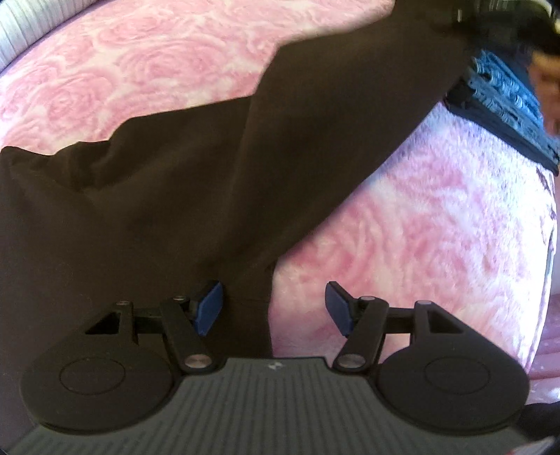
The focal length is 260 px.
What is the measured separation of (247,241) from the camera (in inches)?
6.54

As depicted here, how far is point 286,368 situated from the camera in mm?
60

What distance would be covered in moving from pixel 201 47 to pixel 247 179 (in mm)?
214

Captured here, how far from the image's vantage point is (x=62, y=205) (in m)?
0.156

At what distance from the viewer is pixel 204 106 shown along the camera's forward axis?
7.97 inches

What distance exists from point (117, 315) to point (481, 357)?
0.125 meters

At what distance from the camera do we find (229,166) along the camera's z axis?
18.7 cm

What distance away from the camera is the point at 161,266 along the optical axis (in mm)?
157

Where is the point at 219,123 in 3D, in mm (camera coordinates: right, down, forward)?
(-48, -88, 198)

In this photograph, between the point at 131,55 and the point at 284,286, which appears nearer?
the point at 284,286

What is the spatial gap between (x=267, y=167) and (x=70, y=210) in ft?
0.522

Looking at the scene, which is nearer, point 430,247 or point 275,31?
point 430,247

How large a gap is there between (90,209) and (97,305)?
7.4 cm

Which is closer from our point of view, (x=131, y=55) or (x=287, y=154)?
(x=287, y=154)

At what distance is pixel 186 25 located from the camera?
264 mm

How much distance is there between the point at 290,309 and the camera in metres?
0.161

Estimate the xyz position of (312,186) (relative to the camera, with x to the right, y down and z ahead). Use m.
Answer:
(0.023, -0.030, 0.175)
